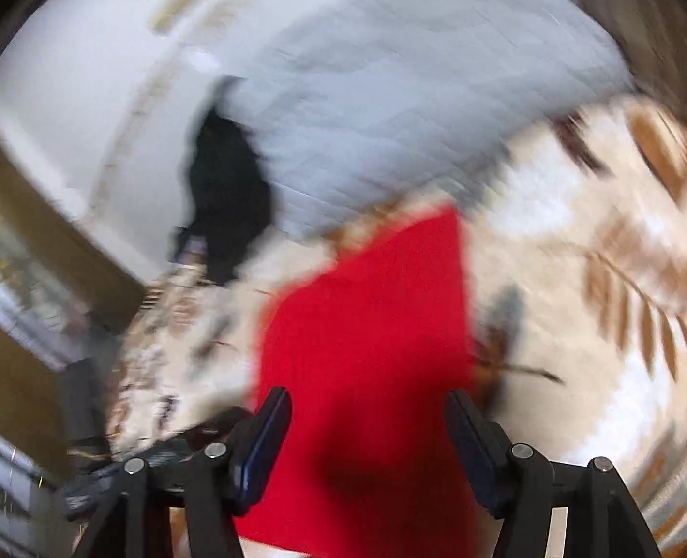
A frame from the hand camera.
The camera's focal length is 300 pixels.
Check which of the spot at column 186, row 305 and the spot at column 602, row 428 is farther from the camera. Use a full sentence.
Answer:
Between the spot at column 602, row 428 and the spot at column 186, row 305, the one that lies farther from the camera is the spot at column 186, row 305.
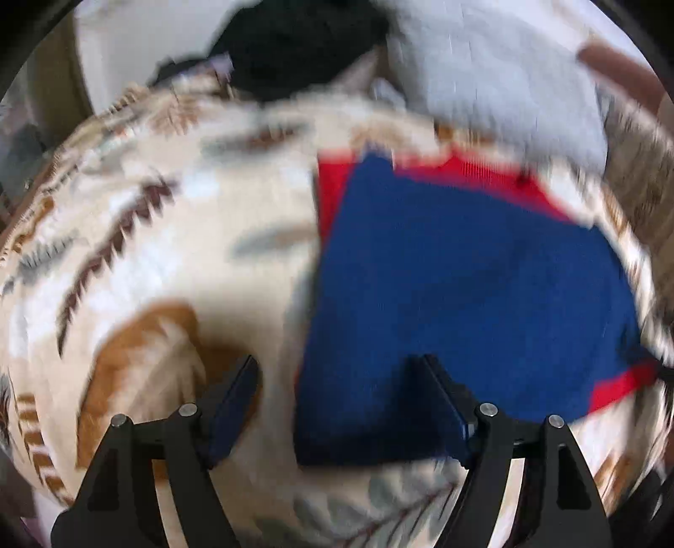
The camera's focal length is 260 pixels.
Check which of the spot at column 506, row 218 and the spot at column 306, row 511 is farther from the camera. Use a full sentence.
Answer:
Between the spot at column 306, row 511 and the spot at column 506, row 218, the one that lies farther from the camera is the spot at column 506, row 218.
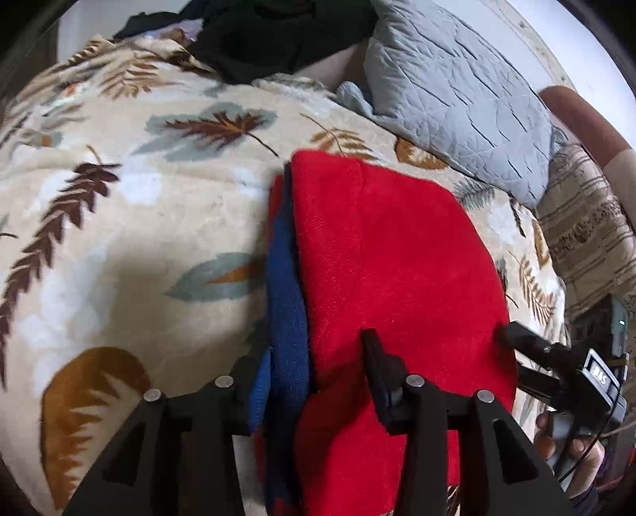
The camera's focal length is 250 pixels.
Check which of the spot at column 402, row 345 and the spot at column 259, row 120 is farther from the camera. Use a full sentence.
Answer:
Between the spot at column 259, row 120 and the spot at column 402, row 345, the one that lies farther from the camera is the spot at column 259, row 120.
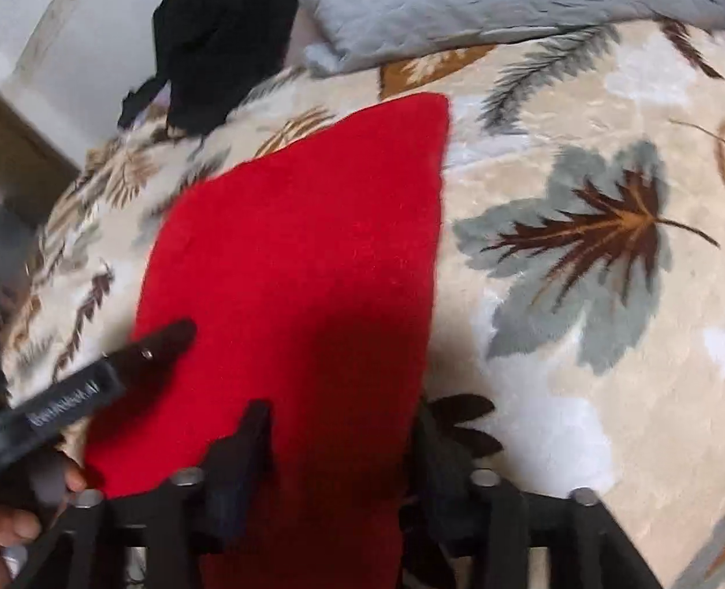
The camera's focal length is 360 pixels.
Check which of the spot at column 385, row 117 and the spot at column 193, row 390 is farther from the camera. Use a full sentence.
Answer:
Between the spot at column 193, row 390 and the spot at column 385, row 117, the one that lies farther from the camera is the spot at column 385, row 117.
